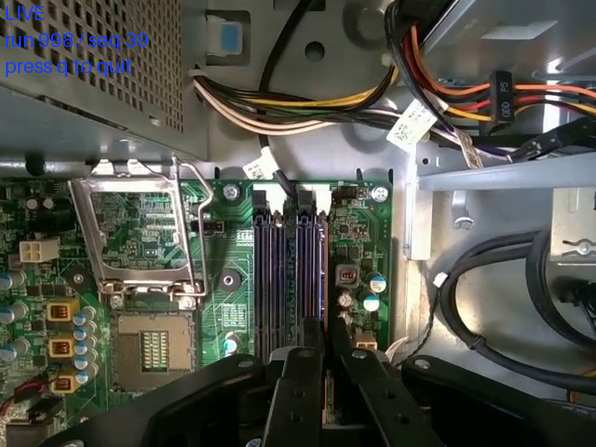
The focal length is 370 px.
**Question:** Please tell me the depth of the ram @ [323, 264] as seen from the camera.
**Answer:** Roughly 161 millimetres.

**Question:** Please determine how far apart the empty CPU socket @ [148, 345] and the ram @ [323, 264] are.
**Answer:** Roughly 100 millimetres.

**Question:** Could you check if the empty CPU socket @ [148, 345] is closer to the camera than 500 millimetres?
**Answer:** Yes.

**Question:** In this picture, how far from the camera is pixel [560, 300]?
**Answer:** Roughly 201 millimetres.

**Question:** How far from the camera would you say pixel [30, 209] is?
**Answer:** Roughly 176 millimetres.

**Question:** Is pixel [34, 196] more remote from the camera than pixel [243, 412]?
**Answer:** Yes.

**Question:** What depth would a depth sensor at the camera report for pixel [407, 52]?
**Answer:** Roughly 133 millimetres.

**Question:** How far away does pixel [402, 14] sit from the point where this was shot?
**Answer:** Roughly 122 millimetres.

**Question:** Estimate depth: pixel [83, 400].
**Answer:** Roughly 187 millimetres.

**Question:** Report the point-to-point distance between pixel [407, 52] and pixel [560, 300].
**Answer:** Roughly 163 millimetres.

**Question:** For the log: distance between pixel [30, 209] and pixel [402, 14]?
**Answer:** Roughly 185 millimetres.

